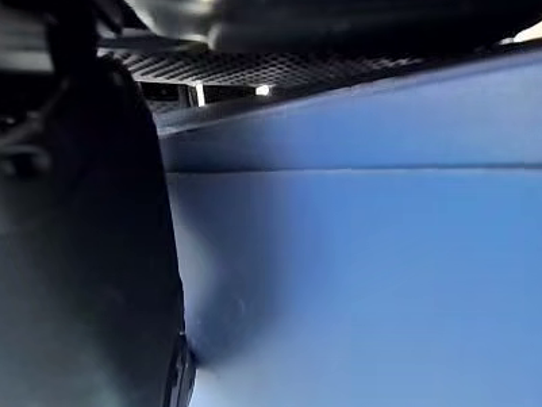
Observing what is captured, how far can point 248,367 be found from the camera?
0.09 meters

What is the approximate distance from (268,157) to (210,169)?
0.01 m

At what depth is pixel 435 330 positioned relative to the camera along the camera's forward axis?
0.183 feet

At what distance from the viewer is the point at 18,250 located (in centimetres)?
4.8

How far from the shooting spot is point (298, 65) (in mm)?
65

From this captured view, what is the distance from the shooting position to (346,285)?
0.06 metres

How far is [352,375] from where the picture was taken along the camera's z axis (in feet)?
0.23

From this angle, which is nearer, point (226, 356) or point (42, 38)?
point (42, 38)

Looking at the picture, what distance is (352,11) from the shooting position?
0.05 m

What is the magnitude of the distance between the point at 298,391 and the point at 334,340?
20 millimetres

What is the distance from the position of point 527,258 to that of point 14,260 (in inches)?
2.33

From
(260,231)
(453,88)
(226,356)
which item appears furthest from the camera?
(226,356)

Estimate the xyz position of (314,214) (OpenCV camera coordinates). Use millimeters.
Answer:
(7, 2, 61)

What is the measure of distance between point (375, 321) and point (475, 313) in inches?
0.61

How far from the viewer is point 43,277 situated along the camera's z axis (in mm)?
51

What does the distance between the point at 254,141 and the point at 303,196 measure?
0.01 m

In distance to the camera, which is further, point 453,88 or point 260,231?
point 260,231

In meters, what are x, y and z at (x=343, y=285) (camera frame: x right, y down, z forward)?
(0.011, 0.013, 0.062)

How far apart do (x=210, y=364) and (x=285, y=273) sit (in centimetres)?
4.4

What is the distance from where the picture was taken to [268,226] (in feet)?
0.23

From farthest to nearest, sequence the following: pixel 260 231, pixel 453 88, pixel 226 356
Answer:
1. pixel 226 356
2. pixel 260 231
3. pixel 453 88

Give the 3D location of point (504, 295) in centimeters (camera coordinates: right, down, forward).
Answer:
(2.8, 1.1, 4.8)
